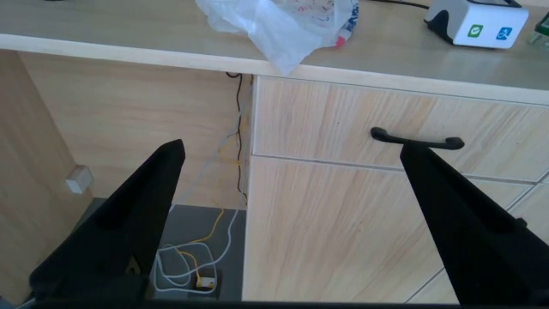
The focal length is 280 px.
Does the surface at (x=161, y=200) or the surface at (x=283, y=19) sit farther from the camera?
surface at (x=283, y=19)

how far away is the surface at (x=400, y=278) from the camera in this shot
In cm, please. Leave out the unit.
67.2

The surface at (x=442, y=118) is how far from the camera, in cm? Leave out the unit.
38.0

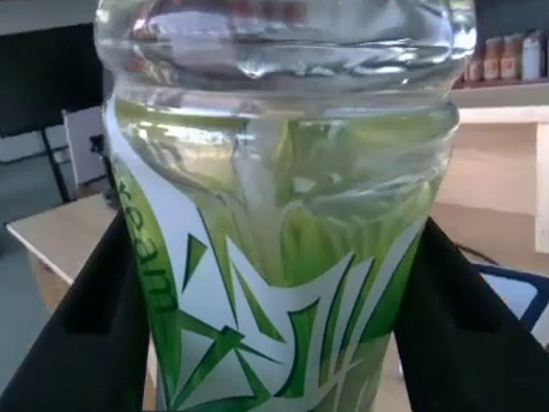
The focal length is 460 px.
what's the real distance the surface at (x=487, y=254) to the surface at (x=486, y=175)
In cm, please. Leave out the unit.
12.8

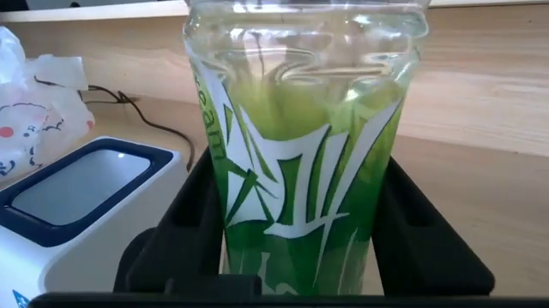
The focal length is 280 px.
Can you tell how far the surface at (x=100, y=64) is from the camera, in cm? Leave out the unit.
64.9

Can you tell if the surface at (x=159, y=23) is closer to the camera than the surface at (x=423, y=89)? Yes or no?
No

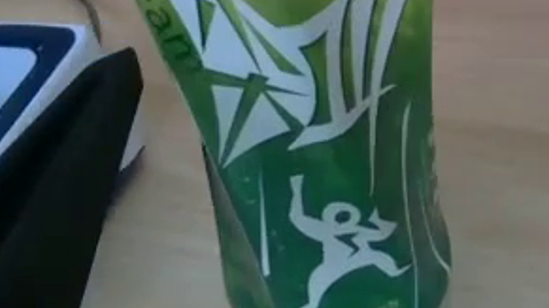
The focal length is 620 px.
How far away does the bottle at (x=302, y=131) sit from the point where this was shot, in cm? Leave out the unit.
12.1

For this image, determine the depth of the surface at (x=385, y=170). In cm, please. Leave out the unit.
13.5

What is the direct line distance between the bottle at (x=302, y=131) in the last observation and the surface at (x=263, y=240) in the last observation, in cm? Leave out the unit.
3.7

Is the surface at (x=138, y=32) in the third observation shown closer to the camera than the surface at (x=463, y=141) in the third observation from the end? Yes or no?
Yes

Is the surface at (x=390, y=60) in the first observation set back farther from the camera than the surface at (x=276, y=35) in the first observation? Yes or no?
Yes

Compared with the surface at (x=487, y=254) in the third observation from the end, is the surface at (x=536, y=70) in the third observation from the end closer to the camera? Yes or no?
No

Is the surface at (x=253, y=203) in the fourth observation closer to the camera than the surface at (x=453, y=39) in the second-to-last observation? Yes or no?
Yes

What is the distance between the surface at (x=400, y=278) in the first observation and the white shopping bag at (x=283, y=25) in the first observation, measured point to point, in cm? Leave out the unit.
63.7

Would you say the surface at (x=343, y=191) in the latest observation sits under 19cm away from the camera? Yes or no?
Yes

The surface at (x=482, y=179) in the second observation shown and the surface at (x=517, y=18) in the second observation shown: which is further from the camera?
surface at (x=517, y=18) in the second observation shown

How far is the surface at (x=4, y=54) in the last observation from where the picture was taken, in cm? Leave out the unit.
24.2

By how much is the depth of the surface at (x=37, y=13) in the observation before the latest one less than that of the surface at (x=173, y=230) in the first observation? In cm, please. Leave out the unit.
69.6

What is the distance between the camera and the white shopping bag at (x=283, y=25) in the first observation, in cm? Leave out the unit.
29.9

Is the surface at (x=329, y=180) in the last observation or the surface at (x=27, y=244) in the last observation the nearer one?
surface at (x=27, y=244) in the last observation

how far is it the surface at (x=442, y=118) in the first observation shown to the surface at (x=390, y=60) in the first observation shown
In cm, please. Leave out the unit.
10.6

